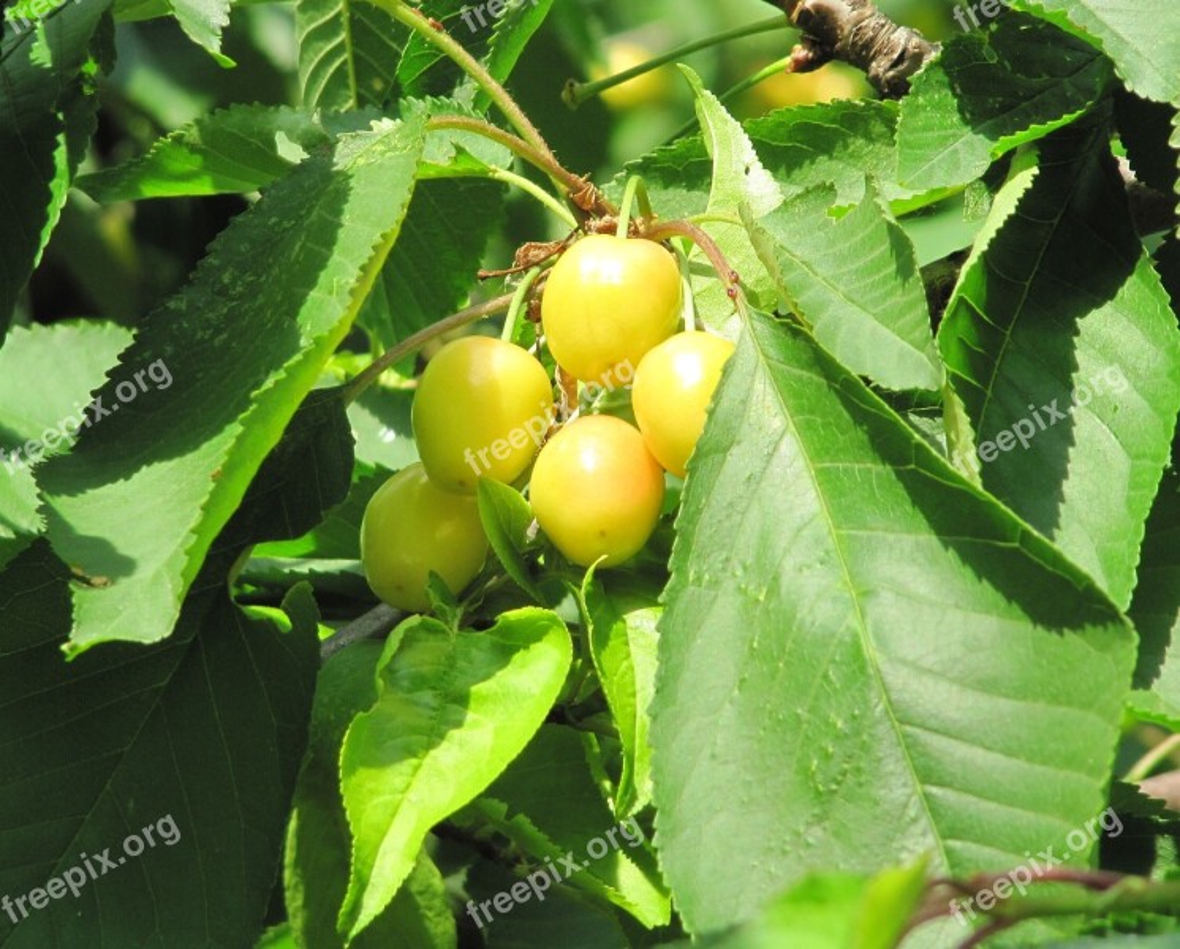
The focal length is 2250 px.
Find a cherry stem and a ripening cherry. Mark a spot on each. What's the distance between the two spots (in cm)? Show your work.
Cherry stem: at (606, 83), depth ≈ 35.6 cm
Ripening cherry: at (481, 412), depth ≈ 27.8 cm
Difference across the image ≈ 5.6 cm
Depth difference = 35.6 - 27.8 = 7.8 cm
Distance = √(difference across the image² + depth difference²) = √(5.6² + 7.8²) = 9.6 cm
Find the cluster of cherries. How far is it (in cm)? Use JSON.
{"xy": [519, 418], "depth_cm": 28.0}
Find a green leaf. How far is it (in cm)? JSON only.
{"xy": [861, 652], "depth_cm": 24.8}
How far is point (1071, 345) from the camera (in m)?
0.285
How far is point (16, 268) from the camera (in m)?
0.293
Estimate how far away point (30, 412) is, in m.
0.376
